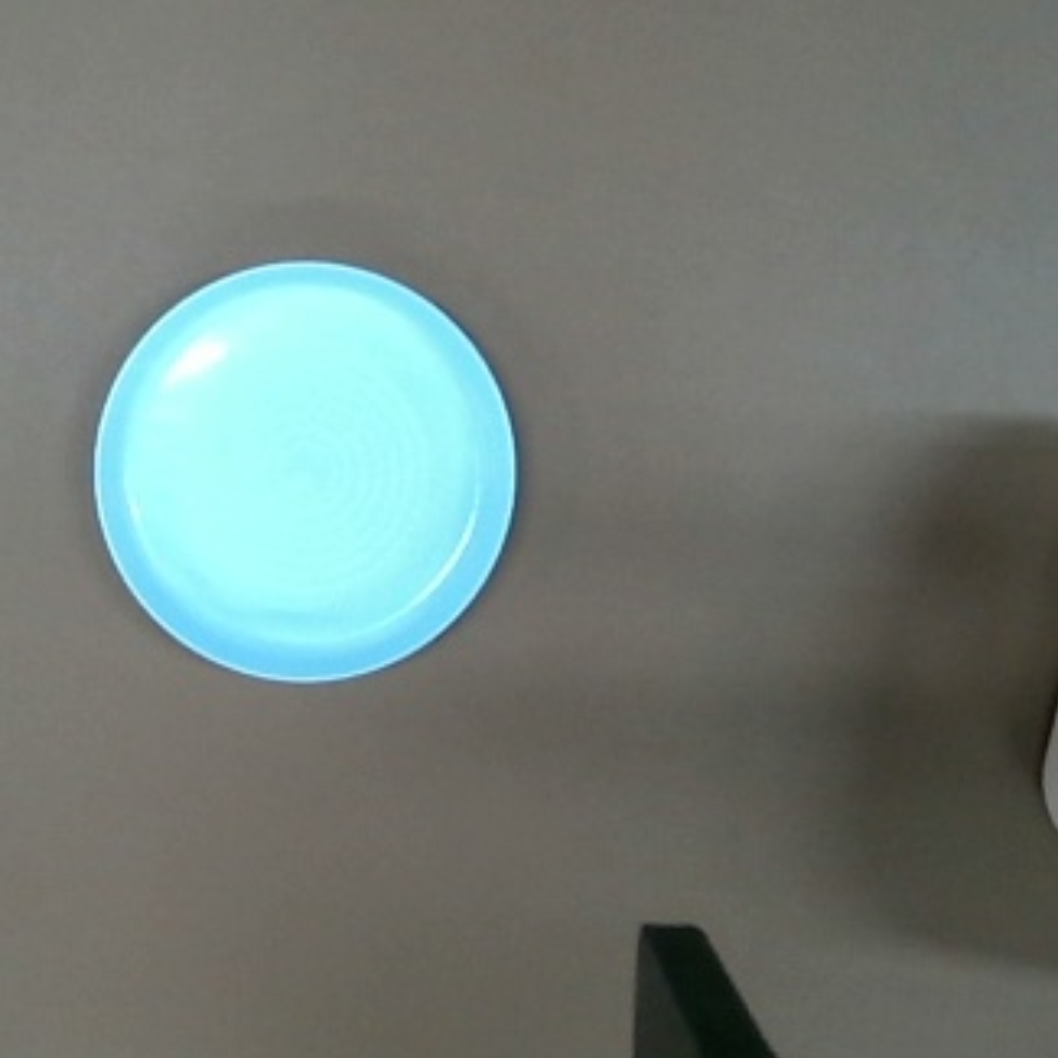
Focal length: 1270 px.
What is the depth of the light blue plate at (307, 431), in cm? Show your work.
Actual size ≈ 18.4 cm
Edge pixels: (96, 472), (512, 472)
Size in the image = 512 - 96 = 416 px
Depth = focal length · actual size / size in the image = 1270 · 18.4 / 416 = 56.2 cm
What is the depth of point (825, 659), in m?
0.587
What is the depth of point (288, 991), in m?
0.600
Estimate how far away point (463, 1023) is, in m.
0.603
